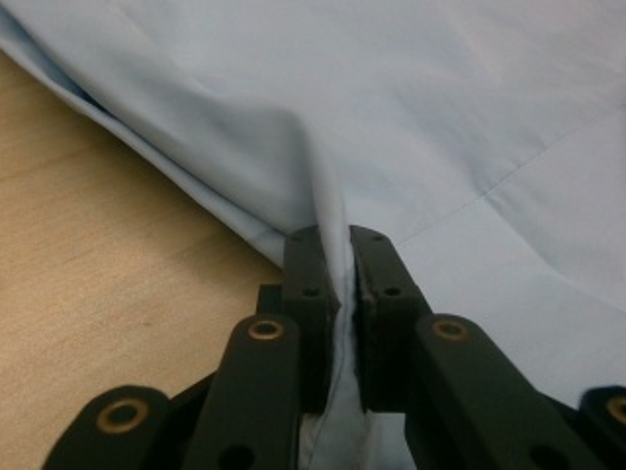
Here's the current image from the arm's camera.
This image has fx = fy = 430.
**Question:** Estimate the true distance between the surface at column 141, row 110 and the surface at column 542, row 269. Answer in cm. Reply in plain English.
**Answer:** roughly 15.2 centimetres

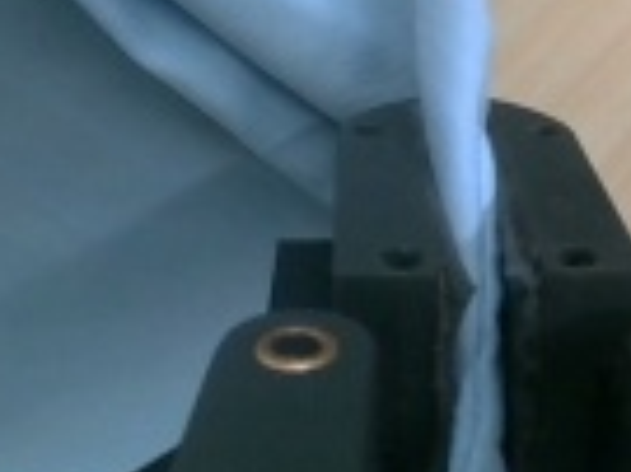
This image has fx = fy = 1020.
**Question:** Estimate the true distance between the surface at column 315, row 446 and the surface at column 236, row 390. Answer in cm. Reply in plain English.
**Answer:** roughly 0.8 centimetres

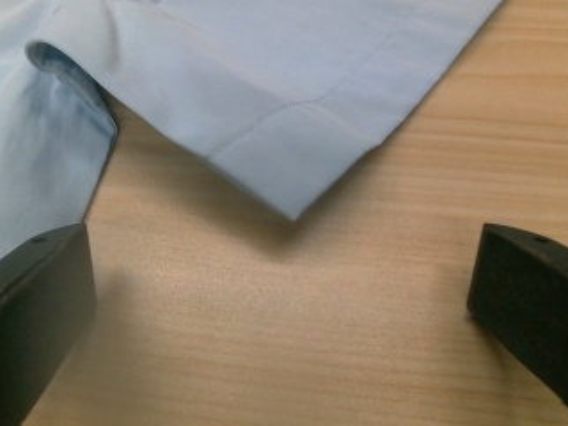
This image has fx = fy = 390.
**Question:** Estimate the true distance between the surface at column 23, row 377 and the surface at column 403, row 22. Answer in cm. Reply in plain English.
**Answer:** roughly 15.6 centimetres

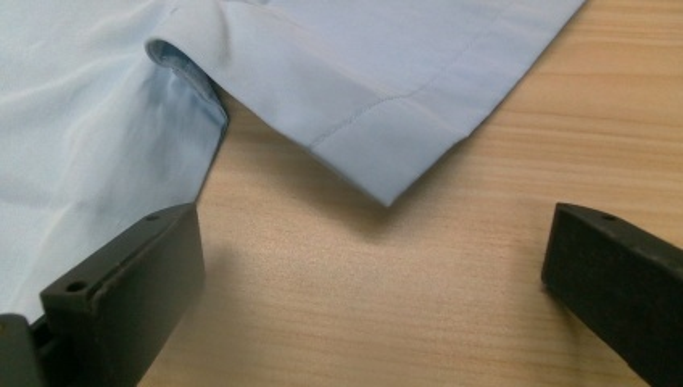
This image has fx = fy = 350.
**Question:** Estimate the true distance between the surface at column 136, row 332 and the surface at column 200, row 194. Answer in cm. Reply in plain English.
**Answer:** roughly 5.5 centimetres

